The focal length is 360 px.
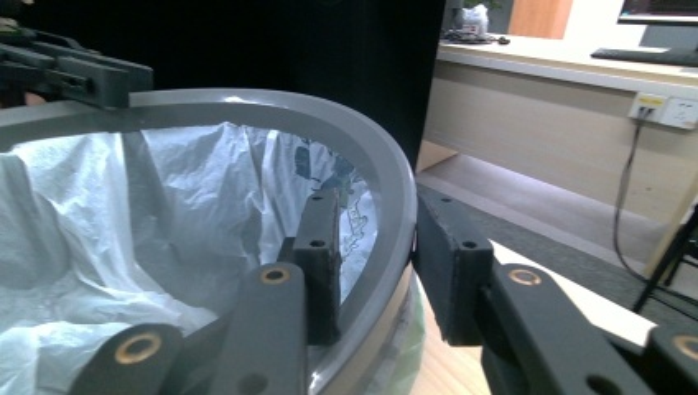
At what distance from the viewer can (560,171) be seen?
148.0 centimetres

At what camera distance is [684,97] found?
110.9cm

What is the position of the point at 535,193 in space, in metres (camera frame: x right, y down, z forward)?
(1.013, -0.016, 1.926)

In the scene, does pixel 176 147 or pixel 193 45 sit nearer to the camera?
pixel 176 147

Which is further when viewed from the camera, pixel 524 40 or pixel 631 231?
pixel 524 40

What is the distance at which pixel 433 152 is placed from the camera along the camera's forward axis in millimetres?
2172

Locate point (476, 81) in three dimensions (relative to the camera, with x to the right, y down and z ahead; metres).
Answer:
(0.580, -0.521, 1.613)

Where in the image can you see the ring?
(330,116)

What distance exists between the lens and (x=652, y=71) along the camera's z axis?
1.160m

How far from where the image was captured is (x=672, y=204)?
49.37 inches

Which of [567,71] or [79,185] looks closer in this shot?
[79,185]

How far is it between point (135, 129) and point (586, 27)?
479.6cm

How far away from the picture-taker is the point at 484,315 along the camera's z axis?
75 millimetres

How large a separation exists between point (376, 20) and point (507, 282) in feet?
5.273

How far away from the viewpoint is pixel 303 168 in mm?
216

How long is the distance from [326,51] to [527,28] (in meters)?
3.652

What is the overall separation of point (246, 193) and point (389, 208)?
0.126 m

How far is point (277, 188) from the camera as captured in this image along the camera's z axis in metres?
0.223
